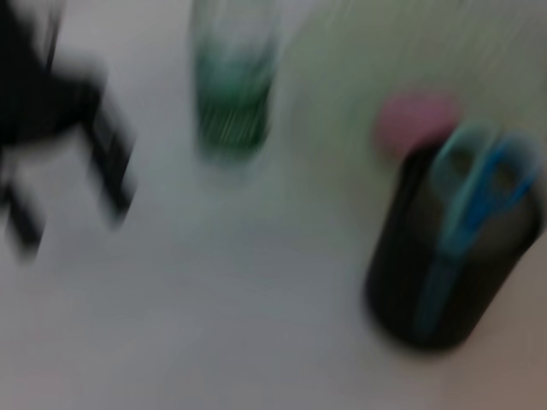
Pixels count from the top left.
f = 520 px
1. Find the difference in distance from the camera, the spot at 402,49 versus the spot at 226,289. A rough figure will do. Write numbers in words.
one hundred six millimetres
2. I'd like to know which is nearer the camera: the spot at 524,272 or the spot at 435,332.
the spot at 435,332
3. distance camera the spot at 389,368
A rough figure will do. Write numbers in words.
three hundred twenty-eight millimetres
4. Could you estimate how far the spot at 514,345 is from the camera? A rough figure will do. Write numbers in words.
three hundred forty millimetres
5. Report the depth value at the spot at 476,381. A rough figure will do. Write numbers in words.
three hundred twenty-five millimetres
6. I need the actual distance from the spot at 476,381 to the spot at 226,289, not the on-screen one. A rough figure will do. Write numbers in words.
one hundred seventy millimetres
